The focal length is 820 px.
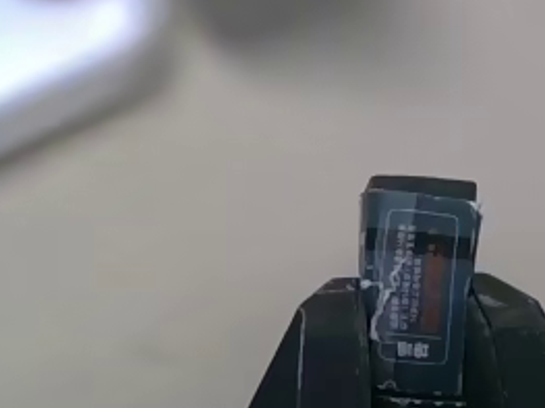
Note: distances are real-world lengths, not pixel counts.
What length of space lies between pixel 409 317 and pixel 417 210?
1.4cm

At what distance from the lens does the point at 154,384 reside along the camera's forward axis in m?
0.161

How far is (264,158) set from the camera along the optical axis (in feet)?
0.587

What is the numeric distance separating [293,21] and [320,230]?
0.050m

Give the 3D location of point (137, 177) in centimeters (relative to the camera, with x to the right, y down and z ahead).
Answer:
(-2.7, -0.5, 17.3)

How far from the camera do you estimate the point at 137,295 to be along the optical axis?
0.166 meters

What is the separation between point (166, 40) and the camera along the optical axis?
184 millimetres

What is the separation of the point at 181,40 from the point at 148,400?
0.078 metres

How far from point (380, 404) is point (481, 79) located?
11.5 cm

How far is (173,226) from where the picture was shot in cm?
17.1

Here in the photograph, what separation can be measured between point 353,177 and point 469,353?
0.085 metres

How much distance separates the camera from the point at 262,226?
0.572 ft

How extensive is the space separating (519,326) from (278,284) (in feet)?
0.260

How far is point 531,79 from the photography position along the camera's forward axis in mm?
197

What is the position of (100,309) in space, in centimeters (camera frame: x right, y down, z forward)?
(-3.4, 2.1, 16.3)

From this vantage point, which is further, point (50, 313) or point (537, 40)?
point (537, 40)

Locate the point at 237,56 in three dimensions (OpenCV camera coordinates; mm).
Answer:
(-7, -32, 186)

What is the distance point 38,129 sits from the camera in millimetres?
171

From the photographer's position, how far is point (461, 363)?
0.101 metres

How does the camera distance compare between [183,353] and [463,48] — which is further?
[463,48]
